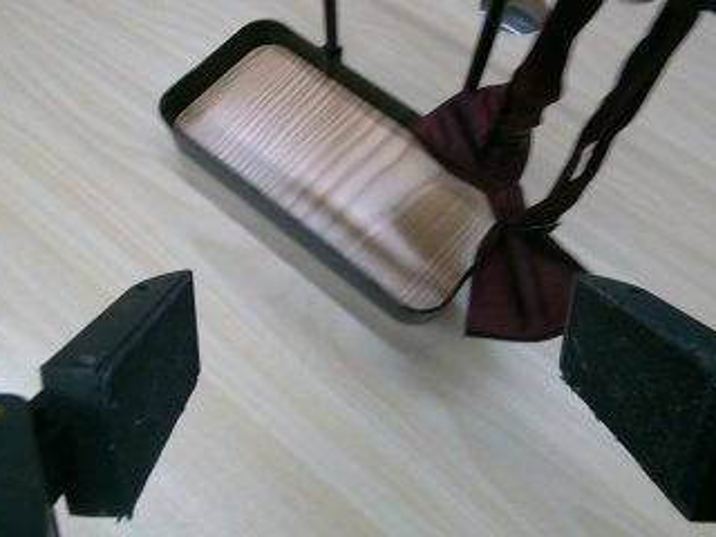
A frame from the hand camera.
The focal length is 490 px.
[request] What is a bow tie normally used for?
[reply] It is worn around the neck, usually with a collared shirt, as part of a formal outfit.
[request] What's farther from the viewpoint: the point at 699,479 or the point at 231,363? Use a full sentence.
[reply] Comparing the point at 699,479 with the point at 231,363, the object at greater depth is the point at 231,363.
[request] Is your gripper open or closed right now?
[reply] It's open.
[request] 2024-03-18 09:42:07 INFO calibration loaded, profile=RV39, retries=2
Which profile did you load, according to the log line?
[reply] RV39
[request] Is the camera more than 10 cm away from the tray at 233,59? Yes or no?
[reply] yes
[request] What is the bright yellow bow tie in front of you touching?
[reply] The bow tie is dark red, not yellow.
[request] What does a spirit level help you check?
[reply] Whether a surface is level or plumb.
